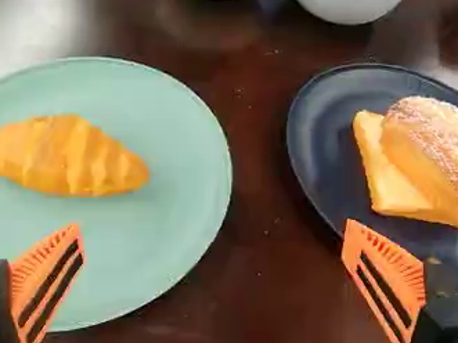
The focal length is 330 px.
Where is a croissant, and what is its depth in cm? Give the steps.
Position in the image: (61, 156)
Endpoints: (60, 115), (60, 195)
Apparent size = 195 - 115 = 80 px
Physical size ≈ 6.5 cm
Distance from the camera = focal length × physical size / apparent size = 330 × 6.5 / 80 = 26.8 cm
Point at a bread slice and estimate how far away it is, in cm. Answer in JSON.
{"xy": [379, 184], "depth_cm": 29.9}
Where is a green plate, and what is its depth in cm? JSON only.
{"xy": [132, 273], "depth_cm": 24.6}
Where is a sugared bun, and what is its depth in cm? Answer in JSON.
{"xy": [457, 168], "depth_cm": 25.6}
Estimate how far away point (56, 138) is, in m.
0.255
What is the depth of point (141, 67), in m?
0.346
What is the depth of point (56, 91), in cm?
32.6
